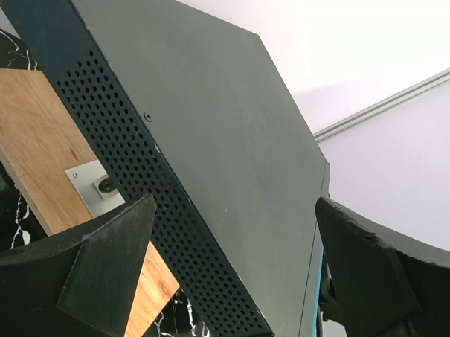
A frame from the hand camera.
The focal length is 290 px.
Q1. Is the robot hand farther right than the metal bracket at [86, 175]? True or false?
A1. true

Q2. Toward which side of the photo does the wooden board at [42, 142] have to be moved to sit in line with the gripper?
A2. right

